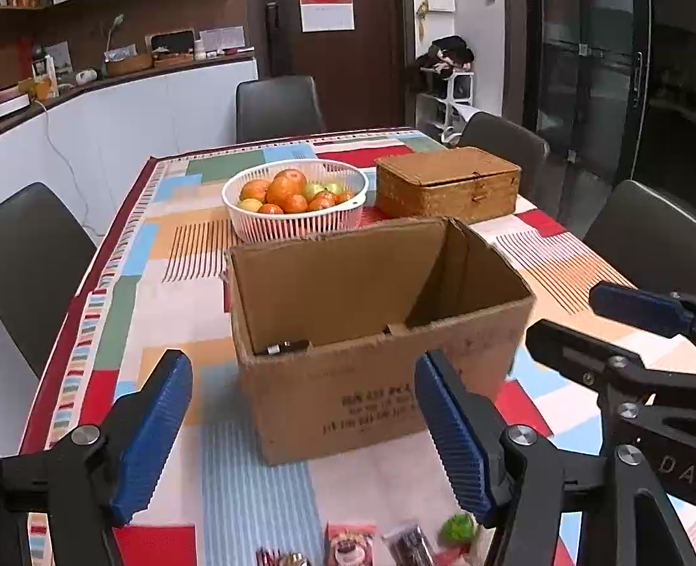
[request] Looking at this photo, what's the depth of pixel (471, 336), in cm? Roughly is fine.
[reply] approx. 29 centimetres
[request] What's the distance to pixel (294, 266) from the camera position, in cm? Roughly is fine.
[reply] approx. 38 centimetres
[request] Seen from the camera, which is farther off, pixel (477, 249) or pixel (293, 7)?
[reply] pixel (293, 7)
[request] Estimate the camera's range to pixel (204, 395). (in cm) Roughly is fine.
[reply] approx. 40 centimetres
